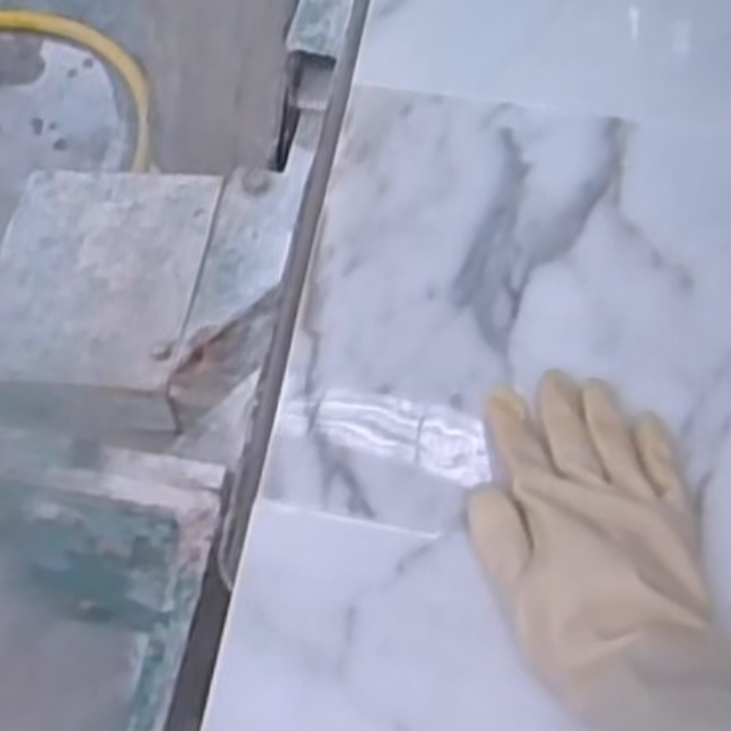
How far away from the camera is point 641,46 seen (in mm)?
788

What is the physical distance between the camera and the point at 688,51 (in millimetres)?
784

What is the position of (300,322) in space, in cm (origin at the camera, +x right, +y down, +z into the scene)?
(-3.7, -2.5, 67.2)

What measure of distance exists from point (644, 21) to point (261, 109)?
517 mm

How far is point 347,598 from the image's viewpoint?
585 millimetres

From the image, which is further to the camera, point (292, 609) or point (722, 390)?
point (722, 390)

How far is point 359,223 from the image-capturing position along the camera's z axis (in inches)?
27.93

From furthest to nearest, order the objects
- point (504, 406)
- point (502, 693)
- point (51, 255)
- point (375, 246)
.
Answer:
point (51, 255), point (375, 246), point (504, 406), point (502, 693)

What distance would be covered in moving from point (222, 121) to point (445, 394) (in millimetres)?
778

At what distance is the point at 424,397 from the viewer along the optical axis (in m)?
0.657

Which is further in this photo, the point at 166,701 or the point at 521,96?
the point at 521,96

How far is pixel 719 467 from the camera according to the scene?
635 mm

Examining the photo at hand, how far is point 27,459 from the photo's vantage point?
67.2cm

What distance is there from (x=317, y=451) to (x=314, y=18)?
1.132 ft

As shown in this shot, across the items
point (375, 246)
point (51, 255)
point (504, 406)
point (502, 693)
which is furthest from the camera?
point (51, 255)

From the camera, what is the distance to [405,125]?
2.462ft

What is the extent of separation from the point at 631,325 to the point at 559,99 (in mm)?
173

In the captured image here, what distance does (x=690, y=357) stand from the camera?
667mm

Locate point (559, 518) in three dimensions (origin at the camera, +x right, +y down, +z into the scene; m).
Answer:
(0.090, 0.071, 0.572)

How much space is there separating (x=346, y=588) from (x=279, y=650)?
4.3 centimetres

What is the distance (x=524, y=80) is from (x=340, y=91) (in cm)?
12.1

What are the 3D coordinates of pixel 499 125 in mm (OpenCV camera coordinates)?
(85, -153, 751)
